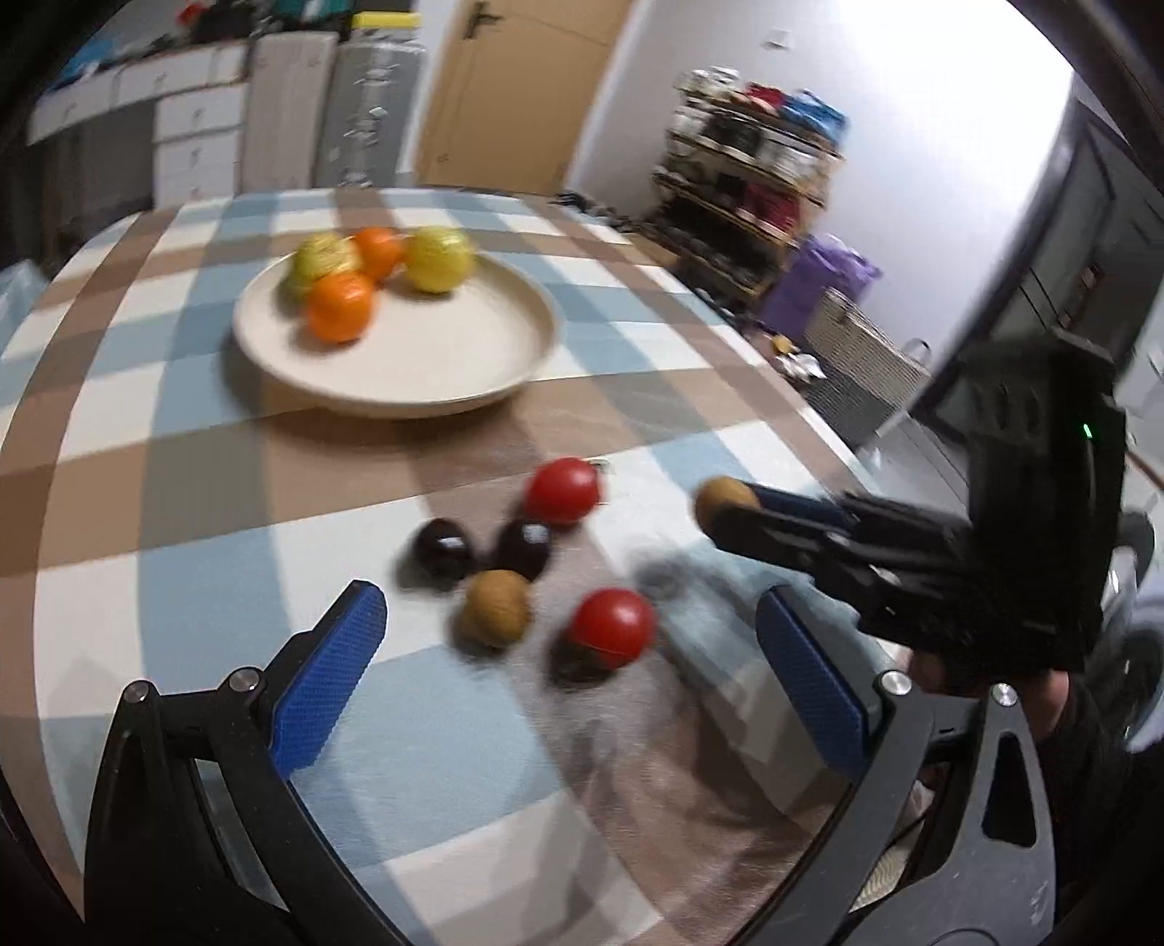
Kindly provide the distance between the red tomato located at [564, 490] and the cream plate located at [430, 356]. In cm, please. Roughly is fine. 13 centimeters.
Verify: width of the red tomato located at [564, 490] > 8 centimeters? No.
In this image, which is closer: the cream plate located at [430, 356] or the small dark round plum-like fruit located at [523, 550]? The small dark round plum-like fruit.
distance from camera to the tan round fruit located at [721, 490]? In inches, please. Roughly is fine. 7 inches.
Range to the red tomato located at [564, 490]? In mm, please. 204 millimeters.
